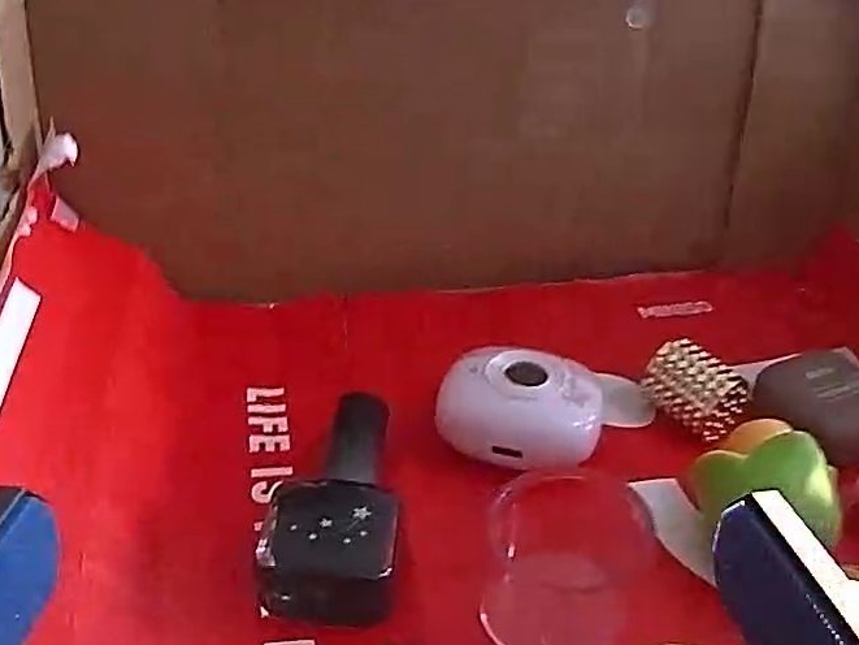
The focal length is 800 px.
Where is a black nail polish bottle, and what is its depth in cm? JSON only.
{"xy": [332, 539], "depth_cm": 18.6}
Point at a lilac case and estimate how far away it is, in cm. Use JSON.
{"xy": [520, 408], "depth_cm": 22.7}
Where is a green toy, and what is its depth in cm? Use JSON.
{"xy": [764, 471], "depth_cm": 18.9}
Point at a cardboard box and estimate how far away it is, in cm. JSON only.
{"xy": [455, 116], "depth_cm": 29.3}
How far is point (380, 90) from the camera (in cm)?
28.5
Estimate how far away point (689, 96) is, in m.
0.303
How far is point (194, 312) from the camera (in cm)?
30.4
